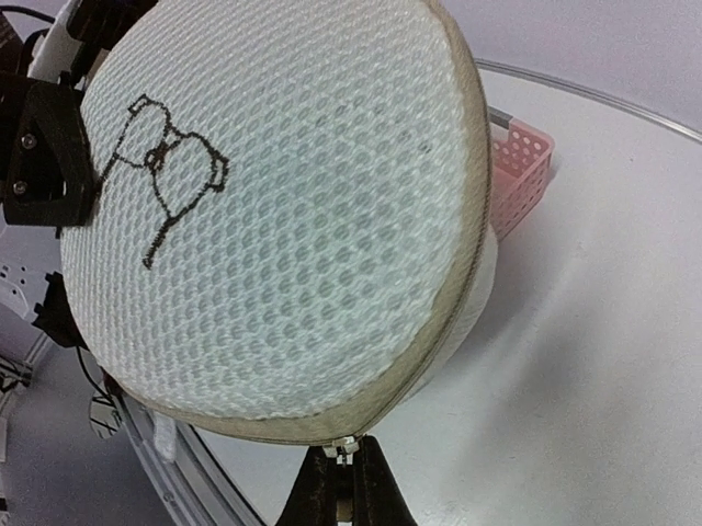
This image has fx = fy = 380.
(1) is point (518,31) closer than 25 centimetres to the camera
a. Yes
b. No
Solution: b
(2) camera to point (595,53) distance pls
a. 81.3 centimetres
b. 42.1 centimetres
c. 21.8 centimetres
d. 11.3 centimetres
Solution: b
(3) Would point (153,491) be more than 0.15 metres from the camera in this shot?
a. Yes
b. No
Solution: a
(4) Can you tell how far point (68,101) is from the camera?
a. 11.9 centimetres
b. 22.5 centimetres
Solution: a
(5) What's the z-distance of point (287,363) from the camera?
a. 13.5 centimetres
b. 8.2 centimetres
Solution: b
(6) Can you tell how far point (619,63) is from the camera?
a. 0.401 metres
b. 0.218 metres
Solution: a
